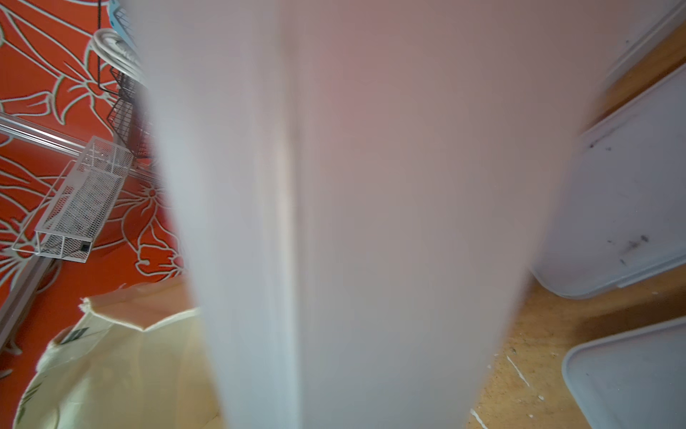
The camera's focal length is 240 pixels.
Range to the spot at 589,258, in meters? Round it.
Close to 0.16 m.
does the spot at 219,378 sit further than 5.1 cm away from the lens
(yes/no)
yes
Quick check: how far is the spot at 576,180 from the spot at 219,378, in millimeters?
~256 mm
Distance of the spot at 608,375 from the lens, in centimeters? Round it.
It's 14 cm away.
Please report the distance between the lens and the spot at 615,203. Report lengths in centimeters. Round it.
Maybe 16 cm.
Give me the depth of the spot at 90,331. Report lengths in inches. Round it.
Close to 8 in.
